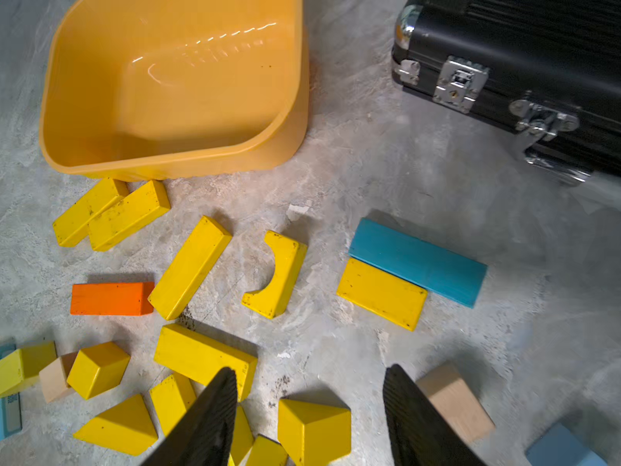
From the lens, the short yellow block @ (375,290) is about 19.2 centimeters away.
Width-wise, the short yellow block @ (375,290) comes in at 2.9 centimeters.
